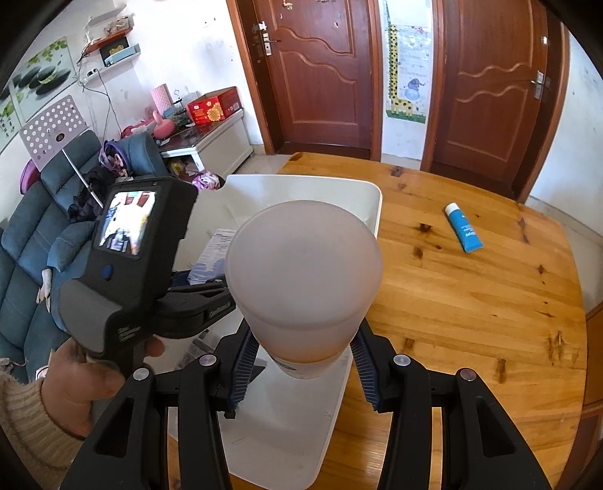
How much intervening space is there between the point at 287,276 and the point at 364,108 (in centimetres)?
170.9

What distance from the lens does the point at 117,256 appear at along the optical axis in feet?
0.358

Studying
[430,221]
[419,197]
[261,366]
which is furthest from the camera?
[419,197]

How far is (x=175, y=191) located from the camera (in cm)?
12.0

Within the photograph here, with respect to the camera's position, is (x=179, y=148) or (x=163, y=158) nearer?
(x=179, y=148)

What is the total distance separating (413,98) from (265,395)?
1.493 m

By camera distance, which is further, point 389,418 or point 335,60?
point 335,60

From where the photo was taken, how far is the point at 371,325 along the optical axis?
0.245m

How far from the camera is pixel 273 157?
172.2 centimetres

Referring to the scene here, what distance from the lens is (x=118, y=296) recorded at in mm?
99

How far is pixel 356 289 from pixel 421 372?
42 millimetres

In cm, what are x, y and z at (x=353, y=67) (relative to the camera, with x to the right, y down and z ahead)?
(31.5, -123.6, 111.0)

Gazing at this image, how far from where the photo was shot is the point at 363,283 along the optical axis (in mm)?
61

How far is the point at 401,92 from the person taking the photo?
1008 millimetres

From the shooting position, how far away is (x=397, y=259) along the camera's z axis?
11.33 inches

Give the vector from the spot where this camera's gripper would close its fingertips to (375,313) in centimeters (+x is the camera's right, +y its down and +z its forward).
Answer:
(8.0, 2.8, 12.3)

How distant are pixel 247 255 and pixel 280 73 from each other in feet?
6.001

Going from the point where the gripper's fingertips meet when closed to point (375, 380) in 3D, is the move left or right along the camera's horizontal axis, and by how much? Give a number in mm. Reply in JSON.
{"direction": "right", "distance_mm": 23}

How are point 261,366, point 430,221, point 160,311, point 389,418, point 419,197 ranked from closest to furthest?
point 160,311, point 389,418, point 261,366, point 430,221, point 419,197

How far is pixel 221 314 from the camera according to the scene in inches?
6.40

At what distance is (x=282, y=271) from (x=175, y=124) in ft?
6.592

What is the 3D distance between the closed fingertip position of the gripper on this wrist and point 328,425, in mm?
146

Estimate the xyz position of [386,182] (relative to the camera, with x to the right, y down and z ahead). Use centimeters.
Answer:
(14.3, -13.1, 37.7)

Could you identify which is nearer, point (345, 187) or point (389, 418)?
point (389, 418)

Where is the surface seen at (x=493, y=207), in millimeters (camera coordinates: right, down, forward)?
(343, -90, 313)

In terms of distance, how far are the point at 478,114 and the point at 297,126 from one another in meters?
1.392

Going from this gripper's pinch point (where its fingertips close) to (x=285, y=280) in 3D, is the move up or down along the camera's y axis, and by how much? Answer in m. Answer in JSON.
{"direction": "up", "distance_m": 0.030}
